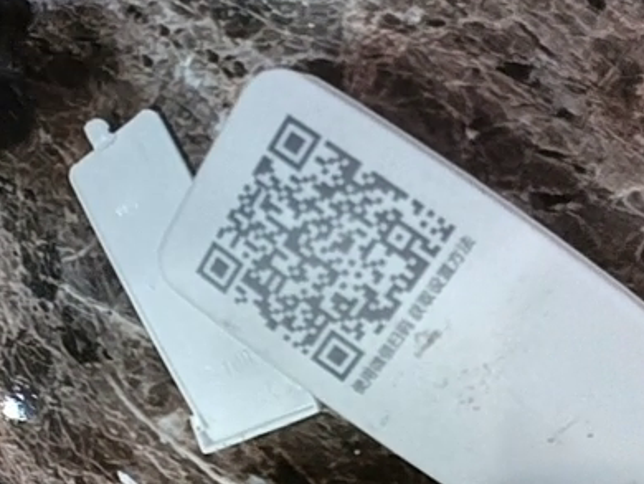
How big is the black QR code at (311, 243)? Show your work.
Physical size: about 2.5 cm
Edges: (240, 196), (402, 304)
Apparent size = sqrt((402 - 240)^2 + (304 - 196)^2) = 195 px
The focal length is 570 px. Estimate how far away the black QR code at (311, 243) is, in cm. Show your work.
Distance from the camera = focal length * physical size / apparent size = 570 * 2.5 / 195 = 7.3 cm
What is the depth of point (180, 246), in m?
0.077
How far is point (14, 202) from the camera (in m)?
0.115
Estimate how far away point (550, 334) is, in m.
0.062
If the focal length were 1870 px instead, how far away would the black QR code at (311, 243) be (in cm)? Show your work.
Distance from the camera = focal length * physical size / apparent size = 1870 * 2.5 / 195 = 24.0 cm
